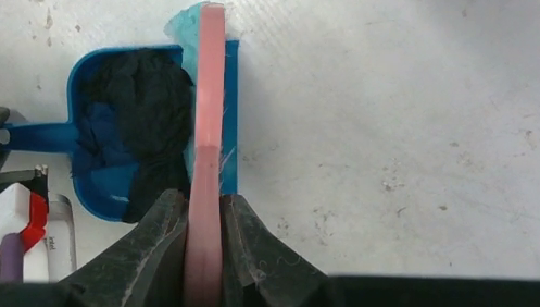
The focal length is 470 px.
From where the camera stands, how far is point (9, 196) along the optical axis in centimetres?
15.4

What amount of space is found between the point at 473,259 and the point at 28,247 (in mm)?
307

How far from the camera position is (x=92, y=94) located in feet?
1.01

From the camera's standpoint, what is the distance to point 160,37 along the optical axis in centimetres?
31.0

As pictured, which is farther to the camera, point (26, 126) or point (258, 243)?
point (26, 126)

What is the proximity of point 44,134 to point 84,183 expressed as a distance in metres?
0.04

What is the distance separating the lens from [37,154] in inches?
12.65

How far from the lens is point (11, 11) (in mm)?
300

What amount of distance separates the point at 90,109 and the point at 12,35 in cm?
7.6

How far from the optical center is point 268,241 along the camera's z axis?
98 millimetres

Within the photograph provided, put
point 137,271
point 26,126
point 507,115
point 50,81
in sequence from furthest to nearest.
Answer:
point 507,115, point 50,81, point 26,126, point 137,271

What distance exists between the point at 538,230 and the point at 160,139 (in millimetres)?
271

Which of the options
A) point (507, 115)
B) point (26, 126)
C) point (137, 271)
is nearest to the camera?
point (137, 271)

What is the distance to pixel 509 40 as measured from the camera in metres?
0.32

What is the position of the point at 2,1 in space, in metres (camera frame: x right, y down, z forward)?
(-0.182, -0.104, 0.298)

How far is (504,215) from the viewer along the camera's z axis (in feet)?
1.15

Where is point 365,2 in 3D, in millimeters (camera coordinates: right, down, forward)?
(61, -98, 314)

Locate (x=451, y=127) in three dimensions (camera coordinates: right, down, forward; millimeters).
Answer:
(121, -18, 335)

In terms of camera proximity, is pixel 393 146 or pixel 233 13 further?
pixel 393 146

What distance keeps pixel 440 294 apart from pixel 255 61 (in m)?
0.29

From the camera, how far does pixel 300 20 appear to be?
314 mm
